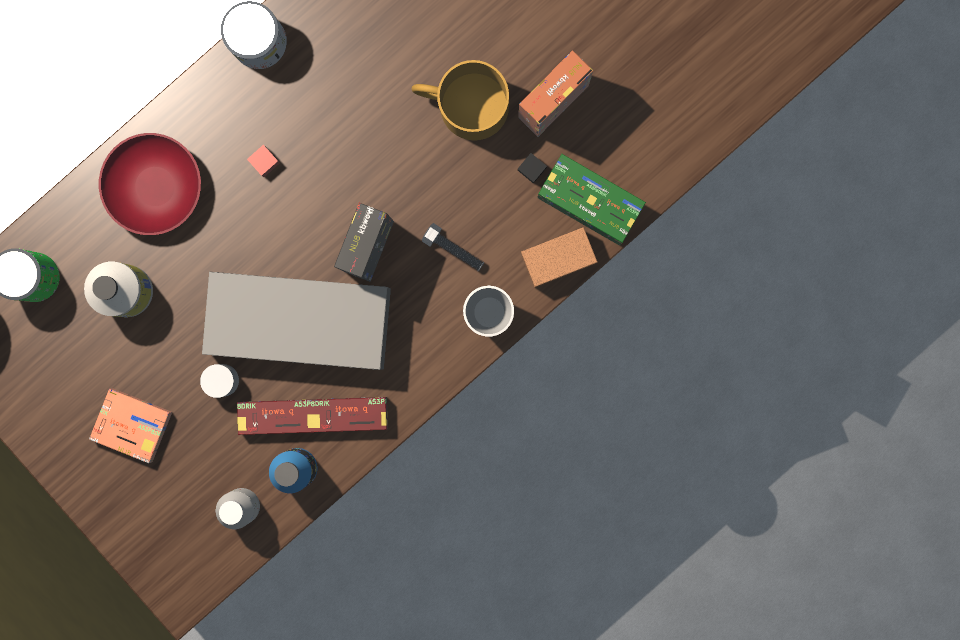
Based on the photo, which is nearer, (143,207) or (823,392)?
(143,207)

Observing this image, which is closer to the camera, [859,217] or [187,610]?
[187,610]

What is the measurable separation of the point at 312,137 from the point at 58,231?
0.360 meters

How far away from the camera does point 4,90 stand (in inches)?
144.43

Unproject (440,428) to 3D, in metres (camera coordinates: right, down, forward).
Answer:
(-0.068, 0.186, 3.651)

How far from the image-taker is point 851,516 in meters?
3.640

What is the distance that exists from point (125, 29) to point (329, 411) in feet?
3.794

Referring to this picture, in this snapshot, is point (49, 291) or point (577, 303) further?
point (577, 303)

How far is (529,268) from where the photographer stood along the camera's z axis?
2.764 metres

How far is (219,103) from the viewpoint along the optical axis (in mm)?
2827

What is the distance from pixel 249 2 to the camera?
271.9cm

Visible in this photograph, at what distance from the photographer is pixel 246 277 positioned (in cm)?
274.2

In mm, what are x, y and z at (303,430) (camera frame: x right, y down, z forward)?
(-231, 145, 2784)

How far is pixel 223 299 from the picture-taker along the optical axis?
2.742 meters

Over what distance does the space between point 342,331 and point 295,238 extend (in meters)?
0.164

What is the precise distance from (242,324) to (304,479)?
0.216m

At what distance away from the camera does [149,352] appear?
9.264 feet
